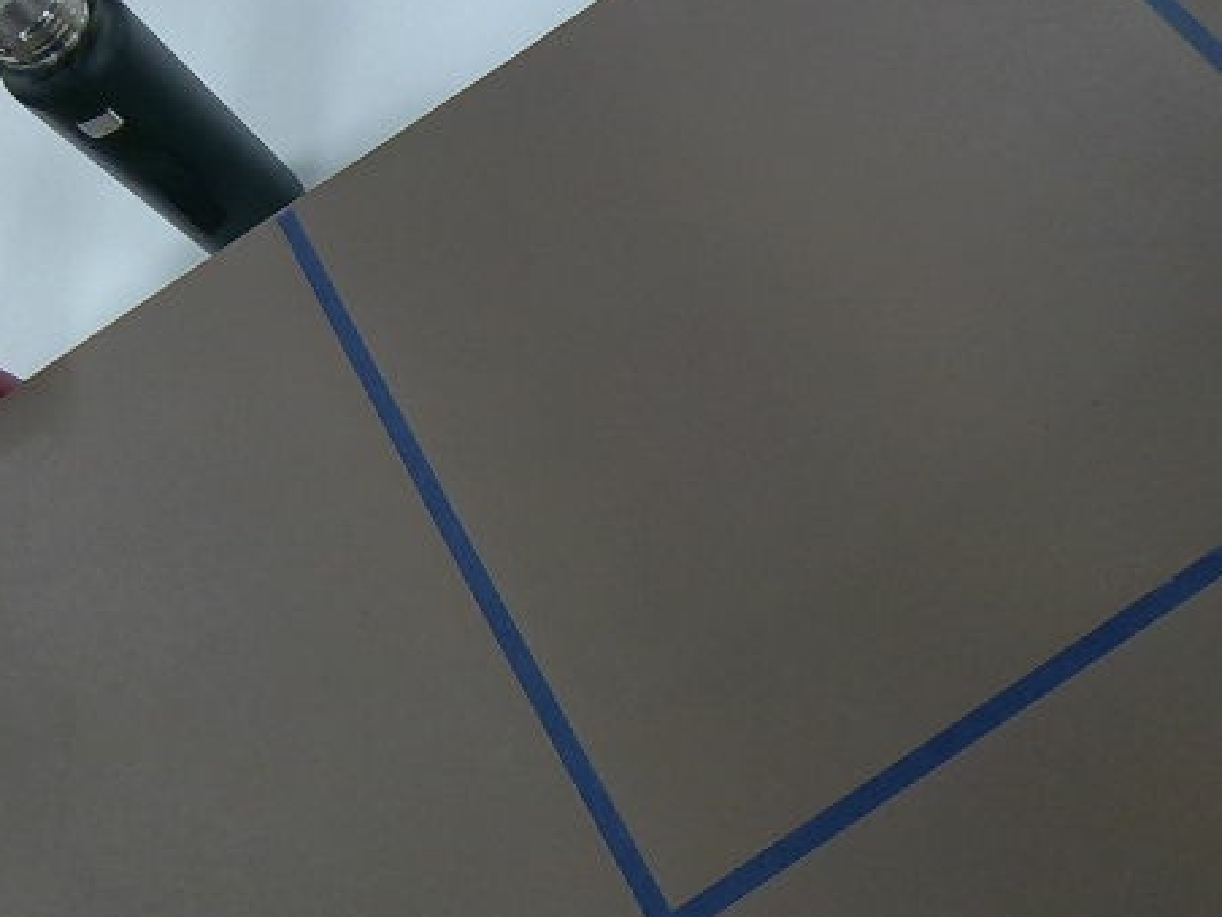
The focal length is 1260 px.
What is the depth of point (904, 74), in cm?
59.4
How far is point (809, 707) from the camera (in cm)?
50.3
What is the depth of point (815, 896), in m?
0.479
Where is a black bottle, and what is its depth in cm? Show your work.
Location: (74, 52)
Edge pixels: (68, 138), (160, 46)
Span in pixels = sqrt((160 - 68)^2 + (138 - 46)^2) = 130 px
True span: about 6.5 cm
Distance = focal length * true span / span in pixels = 1260 * 6.5 / 130 = 63.0 cm
